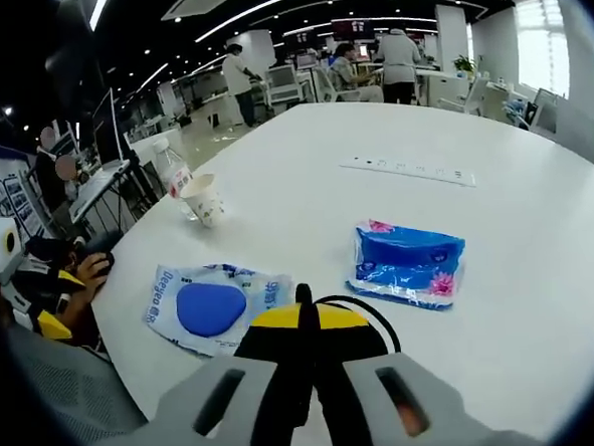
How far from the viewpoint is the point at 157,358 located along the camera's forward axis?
0.191m

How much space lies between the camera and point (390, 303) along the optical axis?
0.654 ft

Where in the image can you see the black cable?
(386, 322)

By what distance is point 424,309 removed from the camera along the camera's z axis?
181mm

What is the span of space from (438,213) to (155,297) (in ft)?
1.439

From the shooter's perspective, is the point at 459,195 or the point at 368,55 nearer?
the point at 459,195

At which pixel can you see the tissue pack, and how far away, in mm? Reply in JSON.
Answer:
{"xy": [411, 263], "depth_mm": 212}

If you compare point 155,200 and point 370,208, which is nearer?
point 370,208

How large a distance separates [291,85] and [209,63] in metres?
3.457

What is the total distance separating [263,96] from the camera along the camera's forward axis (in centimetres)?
298.4

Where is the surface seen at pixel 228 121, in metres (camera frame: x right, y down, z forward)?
(-1.500, -2.179, 4.062)

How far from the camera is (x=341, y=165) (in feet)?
1.392

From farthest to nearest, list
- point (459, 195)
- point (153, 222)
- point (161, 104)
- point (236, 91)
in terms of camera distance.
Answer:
point (161, 104)
point (236, 91)
point (153, 222)
point (459, 195)

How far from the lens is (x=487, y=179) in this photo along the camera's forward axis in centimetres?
29.3

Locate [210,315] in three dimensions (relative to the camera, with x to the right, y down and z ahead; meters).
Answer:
(-0.104, 0.112, 0.224)

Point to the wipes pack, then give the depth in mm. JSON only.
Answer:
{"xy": [212, 306], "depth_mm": 233}

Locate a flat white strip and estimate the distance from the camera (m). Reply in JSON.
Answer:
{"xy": [411, 172], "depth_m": 0.359}

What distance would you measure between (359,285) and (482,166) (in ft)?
1.342

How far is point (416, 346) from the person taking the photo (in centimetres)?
15.7

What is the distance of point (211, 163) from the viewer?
0.605m

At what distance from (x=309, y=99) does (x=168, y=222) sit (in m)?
3.007
